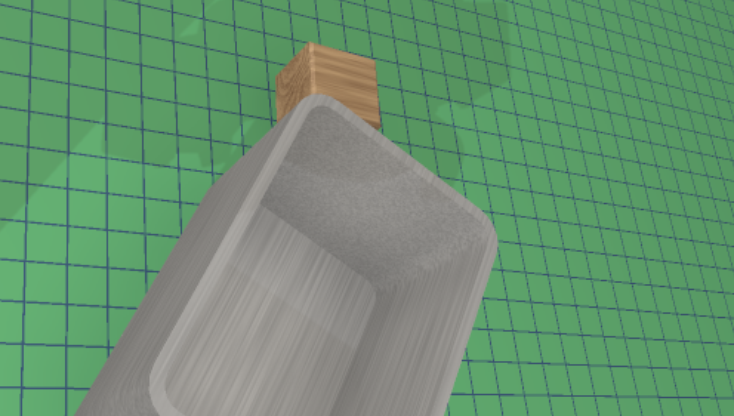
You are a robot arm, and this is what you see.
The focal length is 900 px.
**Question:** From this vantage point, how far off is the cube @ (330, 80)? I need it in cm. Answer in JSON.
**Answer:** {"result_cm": 37.4}

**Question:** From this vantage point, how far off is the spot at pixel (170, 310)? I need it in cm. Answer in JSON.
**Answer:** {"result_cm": 26.7}

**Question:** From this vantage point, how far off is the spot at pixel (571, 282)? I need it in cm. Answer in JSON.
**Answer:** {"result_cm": 45.9}

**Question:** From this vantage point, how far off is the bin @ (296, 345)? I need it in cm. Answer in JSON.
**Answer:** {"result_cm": 35.3}

